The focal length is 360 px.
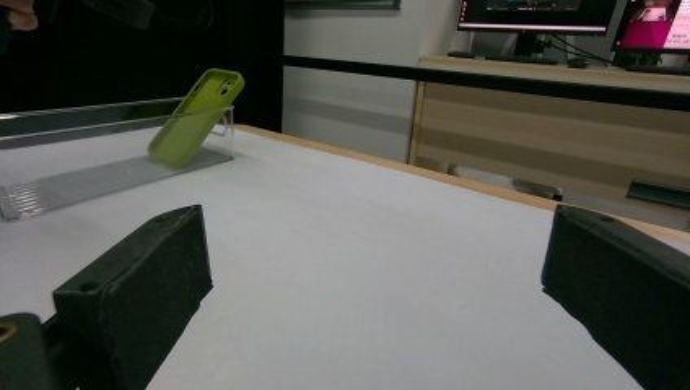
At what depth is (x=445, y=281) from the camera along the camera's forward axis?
264 millimetres

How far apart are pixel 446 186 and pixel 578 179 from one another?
1082 millimetres

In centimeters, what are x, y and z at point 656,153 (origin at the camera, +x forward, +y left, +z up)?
(111.2, -98.9, 13.0)

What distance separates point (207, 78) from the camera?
507 millimetres

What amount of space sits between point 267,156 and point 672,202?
1.32m

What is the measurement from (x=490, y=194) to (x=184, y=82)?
1431 mm

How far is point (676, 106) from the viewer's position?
2.689ft

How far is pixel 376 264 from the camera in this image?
280 millimetres

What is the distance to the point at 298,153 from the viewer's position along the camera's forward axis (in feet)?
1.77

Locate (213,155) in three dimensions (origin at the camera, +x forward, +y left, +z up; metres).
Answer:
(0.465, 0.171, 0.052)

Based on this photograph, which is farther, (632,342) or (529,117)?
(529,117)

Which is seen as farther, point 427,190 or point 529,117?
point 529,117

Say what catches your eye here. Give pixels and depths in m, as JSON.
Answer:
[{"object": "green phone case", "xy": [196, 114], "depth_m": 0.422}]

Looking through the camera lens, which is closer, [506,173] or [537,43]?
[506,173]

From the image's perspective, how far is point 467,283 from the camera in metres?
0.26

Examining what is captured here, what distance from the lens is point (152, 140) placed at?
391 mm

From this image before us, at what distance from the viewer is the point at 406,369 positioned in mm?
189

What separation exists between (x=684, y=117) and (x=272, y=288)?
1371mm
